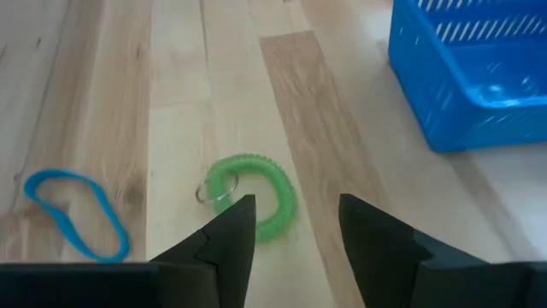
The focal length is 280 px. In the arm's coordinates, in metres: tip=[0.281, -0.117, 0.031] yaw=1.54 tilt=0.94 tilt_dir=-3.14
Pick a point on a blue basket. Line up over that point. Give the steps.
Blue basket: at (467, 44)
Going straight down, the gripper lands at: (298, 237)
Error right in the picture ≈ 0.134 m
Error up in the picture ≈ 0.140 m
Picture right, in the arm's axes = (cos(yaw), sin(yaw)) = (cos(1.54), sin(1.54)) = (0.031, 1.000)
Picture up, in the arm's axes = (-sin(yaw), cos(yaw)) = (-1.000, 0.031)
Move = error right * picture right + error up * picture up = 0.134 * (0.031, 1.000) + 0.140 * (-1.000, 0.031) = (-0.136, 0.138) m
Goal = tip + move = (0.281, -0.117) + (-0.136, 0.138) = (0.145, 0.021) m
Distance to move = sqrt((-0.136)^2 + 0.138^2) = 0.194 m
Lined up before the move (within 0.02 m)? 0.194 >= 0.02, so no
